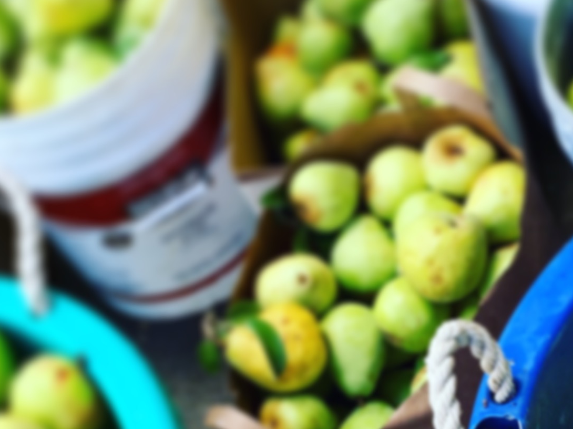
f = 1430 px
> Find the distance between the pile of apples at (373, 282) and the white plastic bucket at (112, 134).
26.4cm
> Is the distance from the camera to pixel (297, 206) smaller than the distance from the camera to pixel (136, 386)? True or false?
false
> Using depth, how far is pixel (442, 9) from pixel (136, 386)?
49.6cm
